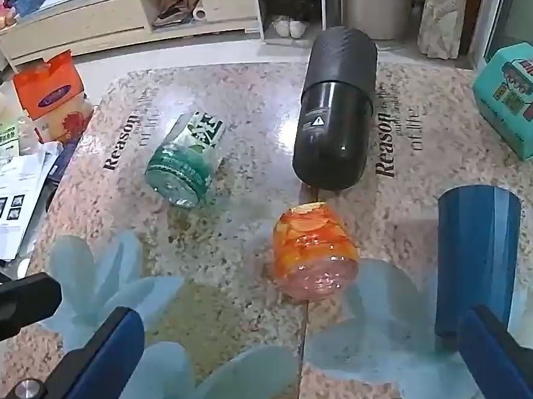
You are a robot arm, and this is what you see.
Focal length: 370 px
For the teal box near (528, 99) versus the orange-patterned jar in the camera frame, the vertical direction is up.
Vertical direction of the large black cylindrical container near (338, 88) from the orange-patterned jar in the frame: up
The photo shows the teal box near (528, 99), relative to the orange-patterned jar, on the right.
Horizontal move in the image needed to bring the teal box near (528, 99) to the large black cylindrical container near (338, 88): left.
